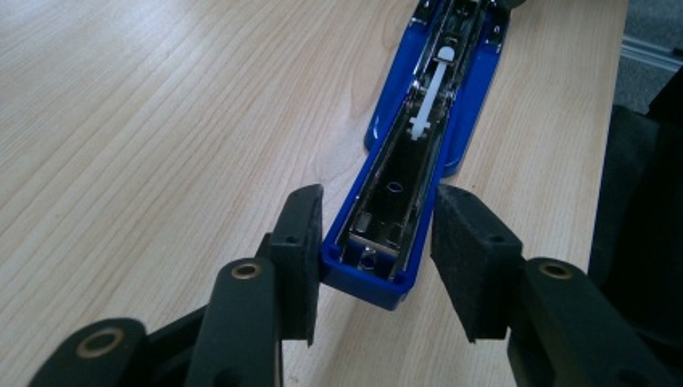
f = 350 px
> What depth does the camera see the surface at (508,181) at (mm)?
Maybe 173 mm.
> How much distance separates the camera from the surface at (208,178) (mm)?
The depth is 171 mm.
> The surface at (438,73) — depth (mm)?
Somewhere near 162 mm.
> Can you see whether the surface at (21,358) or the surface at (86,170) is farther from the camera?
The surface at (86,170) is the more distant one.
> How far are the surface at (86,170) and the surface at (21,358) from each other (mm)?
~84 mm
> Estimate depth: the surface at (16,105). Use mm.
Roughly 188 mm.
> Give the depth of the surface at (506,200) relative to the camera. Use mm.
Roughly 168 mm from the viewpoint.
